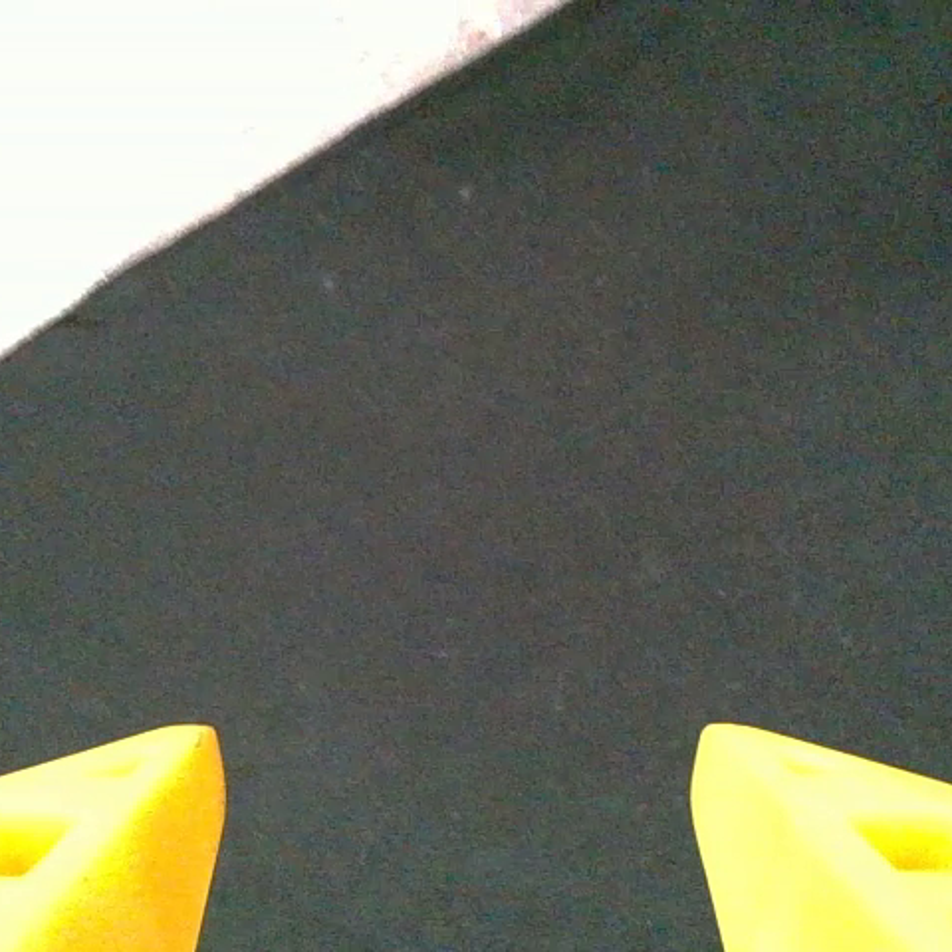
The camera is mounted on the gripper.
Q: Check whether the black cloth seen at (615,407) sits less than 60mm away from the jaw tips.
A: Nope
